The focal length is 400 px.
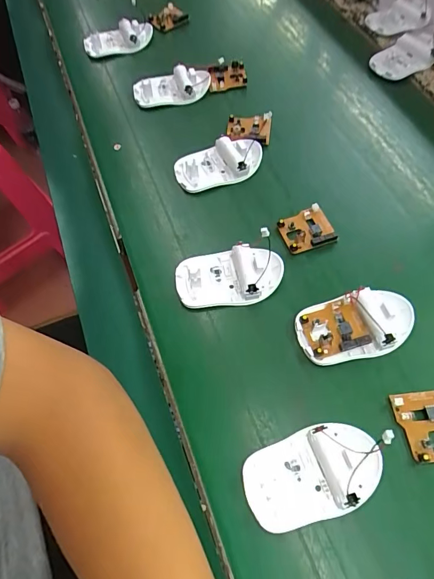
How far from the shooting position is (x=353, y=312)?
0.337 meters

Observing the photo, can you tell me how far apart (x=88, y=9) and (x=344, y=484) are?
28.30 inches

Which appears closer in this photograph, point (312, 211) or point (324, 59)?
point (312, 211)

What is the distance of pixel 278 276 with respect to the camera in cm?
36.1

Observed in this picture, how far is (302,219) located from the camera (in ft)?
1.315

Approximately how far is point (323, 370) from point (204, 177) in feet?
0.785

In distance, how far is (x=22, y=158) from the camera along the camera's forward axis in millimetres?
844

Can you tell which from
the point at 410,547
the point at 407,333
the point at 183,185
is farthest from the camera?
the point at 183,185

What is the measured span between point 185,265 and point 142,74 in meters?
0.289

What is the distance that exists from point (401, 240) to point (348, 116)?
0.188 m

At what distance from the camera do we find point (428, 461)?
11.13 inches

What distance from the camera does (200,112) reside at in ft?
1.623

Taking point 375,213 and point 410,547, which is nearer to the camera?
point 410,547

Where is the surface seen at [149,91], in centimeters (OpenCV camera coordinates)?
(-8.6, -25.0, 50.0)

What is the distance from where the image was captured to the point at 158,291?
0.367m

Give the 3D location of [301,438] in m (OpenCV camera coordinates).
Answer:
(0.063, 0.111, 0.296)

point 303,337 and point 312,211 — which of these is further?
point 312,211

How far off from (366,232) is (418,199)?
63mm

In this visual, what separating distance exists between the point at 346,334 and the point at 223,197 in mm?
195

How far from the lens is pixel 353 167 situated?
42.7 cm

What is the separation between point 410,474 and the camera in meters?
0.286

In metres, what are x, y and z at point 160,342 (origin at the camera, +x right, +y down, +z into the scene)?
(-0.050, 0.047, 0.354)

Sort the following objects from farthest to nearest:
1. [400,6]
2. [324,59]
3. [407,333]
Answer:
[324,59] → [400,6] → [407,333]
